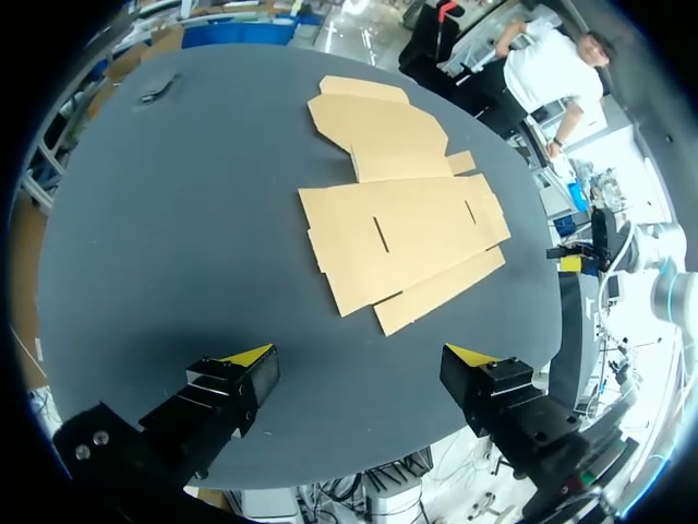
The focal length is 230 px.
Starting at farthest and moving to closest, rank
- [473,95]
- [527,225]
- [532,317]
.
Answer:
[473,95] > [527,225] > [532,317]

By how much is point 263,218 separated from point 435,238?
0.727 feet

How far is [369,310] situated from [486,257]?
244 millimetres

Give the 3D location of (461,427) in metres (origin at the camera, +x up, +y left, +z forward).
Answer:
(-0.243, -0.159, 0.267)

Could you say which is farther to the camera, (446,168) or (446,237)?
(446,168)

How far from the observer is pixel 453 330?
0.288m

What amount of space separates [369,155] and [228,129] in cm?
19.2

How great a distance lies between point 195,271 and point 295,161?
0.538 ft

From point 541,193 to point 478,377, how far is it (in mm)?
3695

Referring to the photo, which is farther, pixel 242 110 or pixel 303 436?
pixel 242 110

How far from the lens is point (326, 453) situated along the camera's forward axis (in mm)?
188

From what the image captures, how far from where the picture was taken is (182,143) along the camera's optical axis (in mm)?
183

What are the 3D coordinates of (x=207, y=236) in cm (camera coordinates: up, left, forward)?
(3.2, 14.7, 18.7)

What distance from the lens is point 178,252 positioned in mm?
171

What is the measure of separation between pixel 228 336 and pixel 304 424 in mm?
114

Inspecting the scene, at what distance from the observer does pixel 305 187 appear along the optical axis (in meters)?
0.240

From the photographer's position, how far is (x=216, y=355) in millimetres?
170

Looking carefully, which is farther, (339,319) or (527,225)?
(527,225)

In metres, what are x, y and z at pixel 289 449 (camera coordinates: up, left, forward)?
(-0.184, 0.071, 0.175)

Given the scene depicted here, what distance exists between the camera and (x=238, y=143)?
0.705ft

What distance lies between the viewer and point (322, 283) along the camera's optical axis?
0.748 ft

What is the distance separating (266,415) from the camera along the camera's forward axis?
177 mm

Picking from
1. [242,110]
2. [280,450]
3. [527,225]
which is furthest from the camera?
[527,225]
